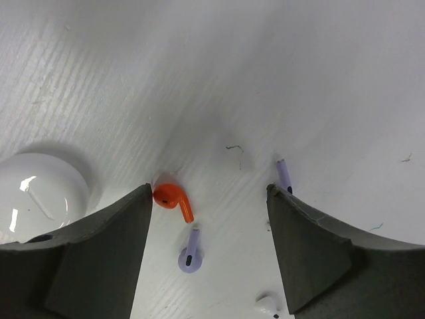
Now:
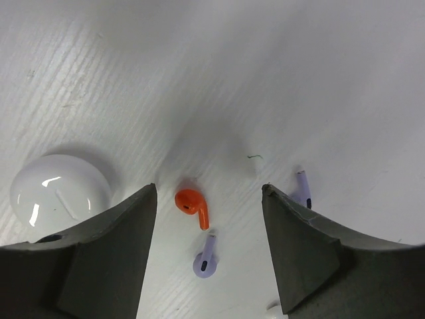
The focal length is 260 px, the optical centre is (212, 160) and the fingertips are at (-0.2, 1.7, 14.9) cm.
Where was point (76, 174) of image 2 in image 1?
[51, 173]
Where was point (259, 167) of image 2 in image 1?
[239, 157]
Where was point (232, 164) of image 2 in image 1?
[212, 156]
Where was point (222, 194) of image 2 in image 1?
[203, 187]
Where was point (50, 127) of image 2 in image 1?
[21, 125]
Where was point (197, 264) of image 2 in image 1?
[182, 259]
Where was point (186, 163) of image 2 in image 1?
[165, 157]
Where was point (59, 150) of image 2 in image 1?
[31, 149]
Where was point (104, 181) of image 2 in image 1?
[81, 179]
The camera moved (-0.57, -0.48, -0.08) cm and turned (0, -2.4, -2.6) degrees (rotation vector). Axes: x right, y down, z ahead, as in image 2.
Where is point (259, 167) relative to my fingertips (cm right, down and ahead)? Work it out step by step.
Same point in image 1: (239, 157)
Lens distortion: small
Without the rotation = (239, 157) rotated by (0, 2.4, 2.6) degrees = (250, 158)
Parallax in x = 250 - 259 = -9 px, too small to triangulate
Estimated depth: about 15.7 cm
Right of the camera = (x - centre x) * depth / focal length = (259 - 212) * 15.7 / 260 = 2.8 cm
Down from the camera = (y - centre y) * depth / focal length = (167 - 160) * 15.7 / 260 = 0.4 cm
From the fingertips = (right, down, depth) - fingertips = (2.8, 0.4, 15.7) - (-0.2, 1.7, 14.9) = (3.0, -1.3, 0.8) cm
If I closed now, would that point be between the fingertips? maybe
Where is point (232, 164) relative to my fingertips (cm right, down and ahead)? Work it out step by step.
Same point in image 1: (212, 156)
Lens distortion: small
Without the rotation = (212, 156) rotated by (0, 2.4, 2.6) degrees = (223, 156)
Parallax in x = 223 - 232 = -9 px, too small to triangulate
Estimated depth: about 15.5 cm
Right of the camera = (x - centre x) * depth / focal length = (232 - 212) * 15.5 / 260 = 1.2 cm
Down from the camera = (y - centre y) * depth / focal length = (164 - 160) * 15.5 / 260 = 0.2 cm
From the fingertips = (right, down, depth) - fingertips = (1.2, 0.2, 15.5) - (-0.2, 1.7, 14.9) = (1.4, -1.5, 0.6) cm
If I closed now, would that point be between the fingertips? maybe
